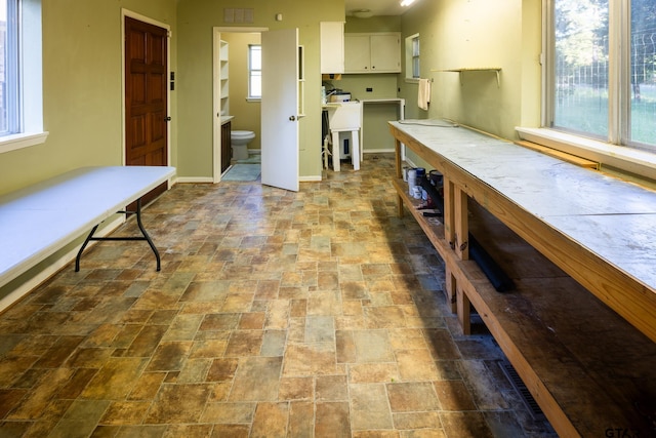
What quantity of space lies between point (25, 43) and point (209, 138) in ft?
11.3

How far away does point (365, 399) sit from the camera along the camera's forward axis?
1967mm

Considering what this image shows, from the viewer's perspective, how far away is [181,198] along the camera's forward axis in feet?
18.7

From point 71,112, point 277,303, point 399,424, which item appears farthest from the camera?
point 71,112

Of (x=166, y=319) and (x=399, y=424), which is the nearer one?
(x=399, y=424)

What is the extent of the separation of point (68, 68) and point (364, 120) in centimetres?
626

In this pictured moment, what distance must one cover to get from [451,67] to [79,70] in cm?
389

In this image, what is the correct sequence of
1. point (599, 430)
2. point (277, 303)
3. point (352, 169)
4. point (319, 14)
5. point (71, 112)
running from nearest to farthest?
point (599, 430), point (277, 303), point (71, 112), point (319, 14), point (352, 169)

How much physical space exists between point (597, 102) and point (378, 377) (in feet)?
7.01

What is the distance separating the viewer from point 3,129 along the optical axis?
3.02 m

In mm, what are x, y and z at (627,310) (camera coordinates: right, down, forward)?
(694, 211, 1062)

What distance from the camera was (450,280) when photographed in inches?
110

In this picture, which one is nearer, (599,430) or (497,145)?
(599,430)

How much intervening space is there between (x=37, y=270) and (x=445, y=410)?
9.22 feet

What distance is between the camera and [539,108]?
11.4ft

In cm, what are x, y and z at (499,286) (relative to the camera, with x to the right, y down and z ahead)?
(81, 32, 216)

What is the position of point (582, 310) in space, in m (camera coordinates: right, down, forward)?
(1.09, 0.39, 1.95)

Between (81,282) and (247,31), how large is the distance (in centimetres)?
444

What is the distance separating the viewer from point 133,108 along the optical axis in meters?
4.98

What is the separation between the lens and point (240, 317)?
273 centimetres

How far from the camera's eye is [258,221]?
480cm

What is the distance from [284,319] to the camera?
8.89 ft

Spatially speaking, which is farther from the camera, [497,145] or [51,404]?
[497,145]
